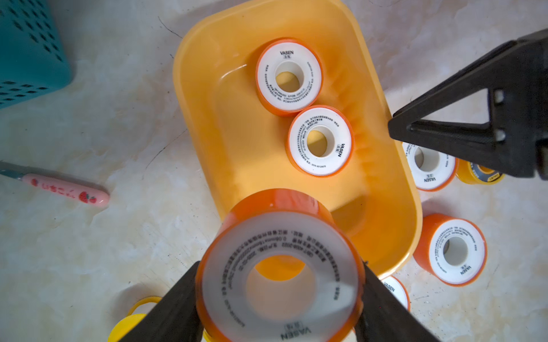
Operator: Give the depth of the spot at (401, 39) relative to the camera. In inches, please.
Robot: 9.0
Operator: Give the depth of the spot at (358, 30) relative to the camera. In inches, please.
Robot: 6.5
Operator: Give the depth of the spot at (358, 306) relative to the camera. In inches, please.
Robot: 2.8
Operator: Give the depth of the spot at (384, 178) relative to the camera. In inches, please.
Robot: 7.6
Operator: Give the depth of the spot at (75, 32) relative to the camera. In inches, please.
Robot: 7.9
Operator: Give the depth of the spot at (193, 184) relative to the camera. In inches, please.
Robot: 8.3
